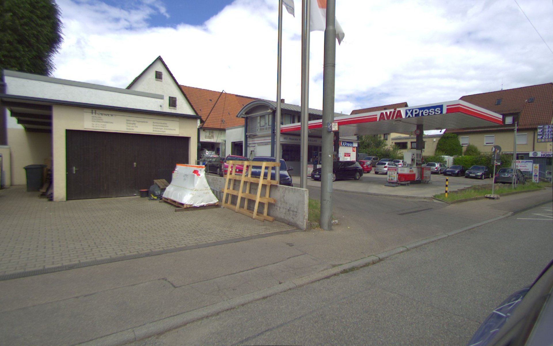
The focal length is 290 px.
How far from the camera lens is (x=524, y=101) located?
42156 millimetres

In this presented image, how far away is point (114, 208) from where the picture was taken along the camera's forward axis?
28.5ft

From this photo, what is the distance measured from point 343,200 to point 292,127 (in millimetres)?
13895

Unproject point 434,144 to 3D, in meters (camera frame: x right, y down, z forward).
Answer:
(28.19, -4.23, 49.90)

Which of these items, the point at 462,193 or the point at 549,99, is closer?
the point at 462,193

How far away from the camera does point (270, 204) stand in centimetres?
792

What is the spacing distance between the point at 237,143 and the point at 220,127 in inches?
276

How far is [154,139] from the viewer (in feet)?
39.8

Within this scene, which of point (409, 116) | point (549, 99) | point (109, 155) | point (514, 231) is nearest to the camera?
point (514, 231)

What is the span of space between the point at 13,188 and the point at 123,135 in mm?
6063

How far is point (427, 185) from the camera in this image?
17488mm

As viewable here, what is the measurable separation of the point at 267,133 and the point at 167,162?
15714 mm

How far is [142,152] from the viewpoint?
11842 millimetres

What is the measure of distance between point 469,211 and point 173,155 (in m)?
11.8

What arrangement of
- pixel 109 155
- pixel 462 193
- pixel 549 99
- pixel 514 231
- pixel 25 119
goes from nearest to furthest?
pixel 514 231 < pixel 109 155 < pixel 25 119 < pixel 462 193 < pixel 549 99

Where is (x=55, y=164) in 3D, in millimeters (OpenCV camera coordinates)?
(-7539, -177, 9906)

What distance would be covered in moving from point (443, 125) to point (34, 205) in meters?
23.4

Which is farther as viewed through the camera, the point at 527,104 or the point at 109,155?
the point at 527,104

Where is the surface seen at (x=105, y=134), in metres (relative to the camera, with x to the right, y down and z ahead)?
(-6.44, -1.29, 11.01)

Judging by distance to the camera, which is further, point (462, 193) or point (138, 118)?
point (462, 193)

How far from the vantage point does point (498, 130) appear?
4273cm

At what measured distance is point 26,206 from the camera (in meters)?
8.60

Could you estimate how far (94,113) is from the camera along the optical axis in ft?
34.7
